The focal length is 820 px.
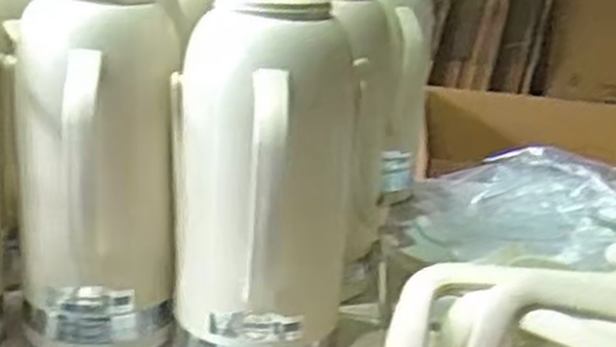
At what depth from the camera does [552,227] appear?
111.6cm

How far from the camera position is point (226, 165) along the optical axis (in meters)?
0.709

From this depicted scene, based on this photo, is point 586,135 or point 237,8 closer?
point 237,8

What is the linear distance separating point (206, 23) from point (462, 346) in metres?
0.338

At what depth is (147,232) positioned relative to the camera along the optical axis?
29.73 inches

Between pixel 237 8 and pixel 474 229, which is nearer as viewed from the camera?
pixel 237 8

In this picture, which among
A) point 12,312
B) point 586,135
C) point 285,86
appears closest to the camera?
point 285,86

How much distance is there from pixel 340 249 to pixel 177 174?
16.2 cm

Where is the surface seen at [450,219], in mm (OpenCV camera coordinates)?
(192, 63, 1130)

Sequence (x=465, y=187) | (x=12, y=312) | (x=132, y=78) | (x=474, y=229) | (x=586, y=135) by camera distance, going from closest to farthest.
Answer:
1. (x=132, y=78)
2. (x=12, y=312)
3. (x=474, y=229)
4. (x=465, y=187)
5. (x=586, y=135)

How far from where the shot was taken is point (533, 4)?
2266 mm

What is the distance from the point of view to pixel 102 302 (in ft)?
2.519

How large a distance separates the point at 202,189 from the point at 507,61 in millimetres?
1745

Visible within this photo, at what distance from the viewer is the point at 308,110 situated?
659mm

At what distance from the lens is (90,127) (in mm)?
664

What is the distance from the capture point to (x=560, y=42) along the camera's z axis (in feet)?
7.562

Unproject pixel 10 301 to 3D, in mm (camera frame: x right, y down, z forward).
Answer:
(-292, 126, 796)

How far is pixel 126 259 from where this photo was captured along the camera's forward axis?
745mm

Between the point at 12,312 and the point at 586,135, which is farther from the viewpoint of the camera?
the point at 586,135

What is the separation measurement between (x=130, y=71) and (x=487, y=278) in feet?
1.125

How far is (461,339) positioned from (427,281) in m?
0.051

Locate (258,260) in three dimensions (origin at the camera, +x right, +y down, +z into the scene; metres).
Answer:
(-0.040, 0.069, 0.656)

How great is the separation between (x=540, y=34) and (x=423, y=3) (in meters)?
1.177
